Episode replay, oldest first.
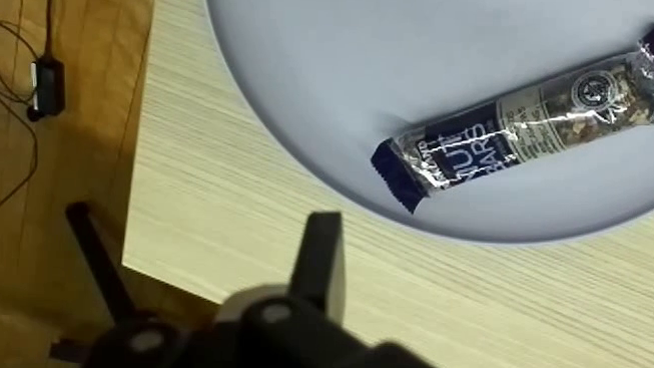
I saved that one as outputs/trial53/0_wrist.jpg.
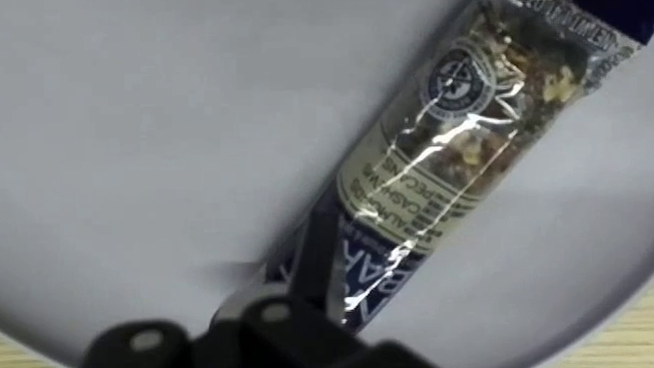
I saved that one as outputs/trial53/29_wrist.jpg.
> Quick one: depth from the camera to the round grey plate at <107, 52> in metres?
0.205 m.
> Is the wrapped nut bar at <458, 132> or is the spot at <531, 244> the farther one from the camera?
The spot at <531, 244>.
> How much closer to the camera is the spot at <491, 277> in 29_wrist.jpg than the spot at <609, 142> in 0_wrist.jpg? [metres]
0.129 m.
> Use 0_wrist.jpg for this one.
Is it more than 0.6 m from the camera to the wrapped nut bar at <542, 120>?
No.
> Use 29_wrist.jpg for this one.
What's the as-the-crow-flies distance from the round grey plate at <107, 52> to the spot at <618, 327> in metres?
0.172 m.
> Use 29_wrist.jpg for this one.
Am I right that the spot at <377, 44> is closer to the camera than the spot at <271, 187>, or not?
Yes.
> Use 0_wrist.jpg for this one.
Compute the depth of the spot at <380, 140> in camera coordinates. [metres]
0.386 m.
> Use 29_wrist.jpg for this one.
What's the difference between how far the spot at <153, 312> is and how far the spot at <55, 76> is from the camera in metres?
0.039 m.
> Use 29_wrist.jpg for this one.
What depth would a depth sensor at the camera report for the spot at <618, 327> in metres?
0.223 m.
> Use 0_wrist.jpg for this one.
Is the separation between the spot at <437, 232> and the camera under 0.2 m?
No.
